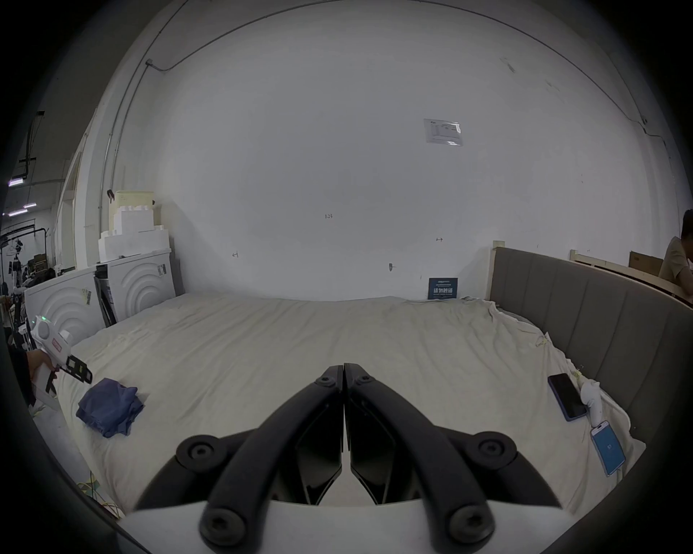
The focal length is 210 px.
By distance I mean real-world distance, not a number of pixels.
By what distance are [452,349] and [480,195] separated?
91.0 cm

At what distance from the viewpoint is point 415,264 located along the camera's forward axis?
1.097m

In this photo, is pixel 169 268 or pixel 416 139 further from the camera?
pixel 169 268

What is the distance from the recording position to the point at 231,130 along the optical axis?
1032mm

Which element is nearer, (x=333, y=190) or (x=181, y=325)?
(x=181, y=325)

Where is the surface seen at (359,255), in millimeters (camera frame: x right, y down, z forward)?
(68, -120, 1126)

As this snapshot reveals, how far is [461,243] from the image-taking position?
1037 mm

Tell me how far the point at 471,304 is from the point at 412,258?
40.9cm

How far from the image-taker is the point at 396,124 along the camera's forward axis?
932 mm

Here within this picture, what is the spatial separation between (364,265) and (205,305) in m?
0.943

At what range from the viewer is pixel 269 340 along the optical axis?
2.226 feet

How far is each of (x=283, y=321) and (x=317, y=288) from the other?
0.394 m

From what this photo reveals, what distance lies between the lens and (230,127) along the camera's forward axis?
1025 mm

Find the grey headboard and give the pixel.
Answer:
(584,300)

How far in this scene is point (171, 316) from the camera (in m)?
0.795

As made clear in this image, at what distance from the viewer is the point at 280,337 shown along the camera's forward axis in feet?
2.293

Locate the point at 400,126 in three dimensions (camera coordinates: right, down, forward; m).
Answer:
(0.302, -0.855, 0.931)

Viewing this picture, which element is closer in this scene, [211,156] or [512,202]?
[512,202]
